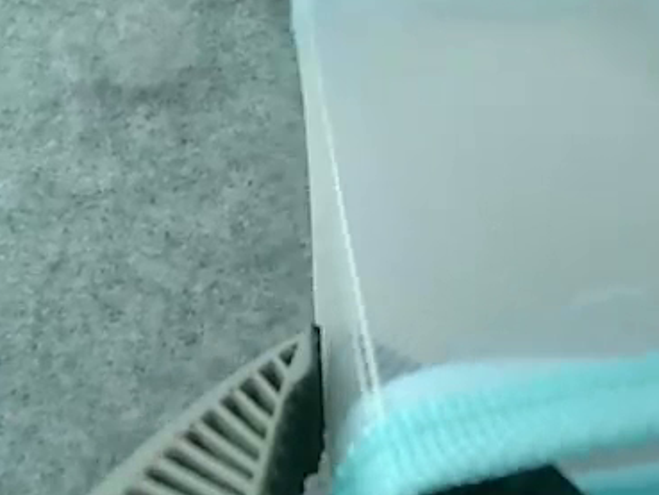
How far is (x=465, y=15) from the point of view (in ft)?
0.72

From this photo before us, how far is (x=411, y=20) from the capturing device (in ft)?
0.72

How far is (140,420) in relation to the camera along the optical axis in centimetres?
19.6

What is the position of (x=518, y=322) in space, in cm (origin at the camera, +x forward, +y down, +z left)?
(16.5, 1.6, -3.9)

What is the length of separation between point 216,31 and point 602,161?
11.9cm

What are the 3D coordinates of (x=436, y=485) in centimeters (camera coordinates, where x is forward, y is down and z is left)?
(9.3, 2.8, -1.2)

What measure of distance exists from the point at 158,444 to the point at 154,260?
0.11 meters

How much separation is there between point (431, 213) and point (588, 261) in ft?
0.12

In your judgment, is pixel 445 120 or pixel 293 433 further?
pixel 445 120

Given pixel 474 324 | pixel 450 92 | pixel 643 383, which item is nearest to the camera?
pixel 643 383

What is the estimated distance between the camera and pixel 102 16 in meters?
0.25

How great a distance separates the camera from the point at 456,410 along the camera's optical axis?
0.314 ft

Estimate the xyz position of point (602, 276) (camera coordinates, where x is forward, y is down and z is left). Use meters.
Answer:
(0.175, 0.006, -0.061)

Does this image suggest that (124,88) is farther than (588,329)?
Yes

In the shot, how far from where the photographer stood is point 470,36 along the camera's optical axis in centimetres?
21.5

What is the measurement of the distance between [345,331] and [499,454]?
0.185 feet

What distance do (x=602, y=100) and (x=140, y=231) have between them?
0.411ft

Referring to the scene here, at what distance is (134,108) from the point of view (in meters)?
0.23

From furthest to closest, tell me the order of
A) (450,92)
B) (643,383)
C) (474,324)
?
1. (450,92)
2. (474,324)
3. (643,383)

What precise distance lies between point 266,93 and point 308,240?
4.8cm

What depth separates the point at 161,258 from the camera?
8.39 inches

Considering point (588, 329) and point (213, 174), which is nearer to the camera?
point (588, 329)

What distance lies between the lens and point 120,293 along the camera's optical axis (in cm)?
20.9
